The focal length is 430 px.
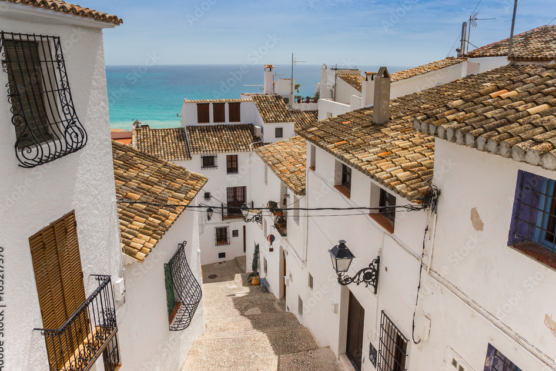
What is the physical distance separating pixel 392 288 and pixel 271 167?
825 cm

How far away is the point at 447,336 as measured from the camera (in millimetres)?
6198

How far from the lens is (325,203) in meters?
11.1

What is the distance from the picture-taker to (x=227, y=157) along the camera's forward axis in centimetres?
2746

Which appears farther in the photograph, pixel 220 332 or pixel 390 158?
pixel 220 332

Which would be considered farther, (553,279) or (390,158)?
(390,158)

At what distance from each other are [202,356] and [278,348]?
7.18 feet

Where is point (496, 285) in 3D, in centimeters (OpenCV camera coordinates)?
(261, 120, 516)

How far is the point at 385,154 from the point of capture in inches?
312

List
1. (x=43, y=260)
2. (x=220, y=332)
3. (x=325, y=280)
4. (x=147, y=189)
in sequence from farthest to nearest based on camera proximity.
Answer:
(x=220, y=332) → (x=325, y=280) → (x=147, y=189) → (x=43, y=260)

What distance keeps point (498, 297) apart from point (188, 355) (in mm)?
9675

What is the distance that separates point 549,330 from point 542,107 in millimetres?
2444

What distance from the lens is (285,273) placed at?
17.5 m

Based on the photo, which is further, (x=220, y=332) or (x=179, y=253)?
(x=220, y=332)

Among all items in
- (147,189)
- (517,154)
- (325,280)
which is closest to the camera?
(517,154)

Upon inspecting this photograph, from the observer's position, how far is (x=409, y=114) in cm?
998

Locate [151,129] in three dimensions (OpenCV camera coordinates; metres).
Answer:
(-8.46, -3.73, 28.92)

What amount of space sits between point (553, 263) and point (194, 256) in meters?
9.76

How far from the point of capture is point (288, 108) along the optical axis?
2882cm

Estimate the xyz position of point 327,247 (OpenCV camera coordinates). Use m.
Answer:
(1.30, 1.65, 11.44)

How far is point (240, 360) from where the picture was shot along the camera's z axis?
1190 cm

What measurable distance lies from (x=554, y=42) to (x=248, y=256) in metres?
17.0

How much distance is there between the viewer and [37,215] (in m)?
5.00
